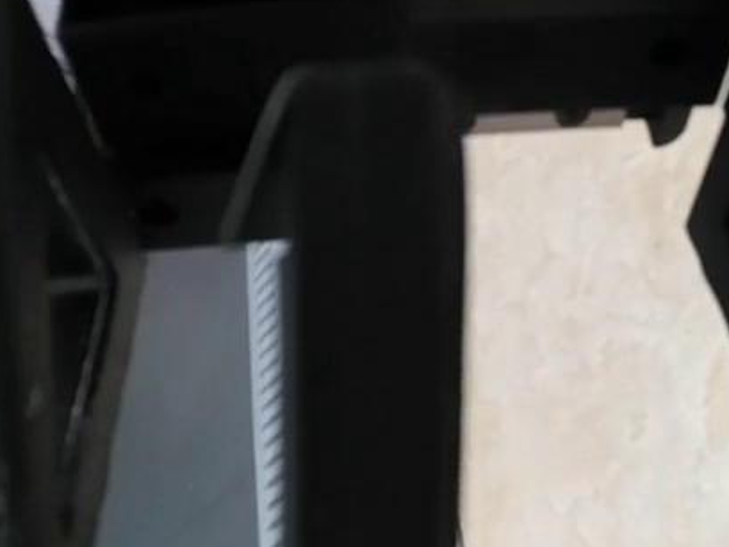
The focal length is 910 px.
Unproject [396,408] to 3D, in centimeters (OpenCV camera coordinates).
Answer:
(0.2, 0.9, 5.8)

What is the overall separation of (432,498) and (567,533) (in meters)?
0.227

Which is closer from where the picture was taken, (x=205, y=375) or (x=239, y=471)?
(x=239, y=471)

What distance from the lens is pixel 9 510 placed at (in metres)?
0.087

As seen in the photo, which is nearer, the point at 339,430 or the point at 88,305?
the point at 339,430

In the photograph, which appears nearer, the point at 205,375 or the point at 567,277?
the point at 567,277

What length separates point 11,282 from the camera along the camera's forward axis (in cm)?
9.4

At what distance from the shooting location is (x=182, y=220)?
0.149 m

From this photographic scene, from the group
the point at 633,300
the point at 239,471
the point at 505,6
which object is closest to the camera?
the point at 505,6

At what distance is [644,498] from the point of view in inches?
9.80

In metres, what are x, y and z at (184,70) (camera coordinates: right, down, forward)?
(-0.026, -0.029, 0.128)

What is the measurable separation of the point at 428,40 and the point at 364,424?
0.261 feet

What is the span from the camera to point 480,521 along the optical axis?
0.990ft

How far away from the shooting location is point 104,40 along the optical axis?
0.123 m

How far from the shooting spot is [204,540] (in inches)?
18.26

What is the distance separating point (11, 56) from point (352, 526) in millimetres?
70

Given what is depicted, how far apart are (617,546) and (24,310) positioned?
8.05 inches

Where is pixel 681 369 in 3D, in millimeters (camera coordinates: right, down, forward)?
(91, 27, 253)

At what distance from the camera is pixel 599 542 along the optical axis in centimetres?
25.6

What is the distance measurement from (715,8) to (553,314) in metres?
0.196

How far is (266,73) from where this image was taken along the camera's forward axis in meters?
0.130

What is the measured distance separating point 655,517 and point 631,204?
4.08 inches

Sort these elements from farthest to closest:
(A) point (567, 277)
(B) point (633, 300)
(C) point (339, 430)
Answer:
1. (A) point (567, 277)
2. (B) point (633, 300)
3. (C) point (339, 430)
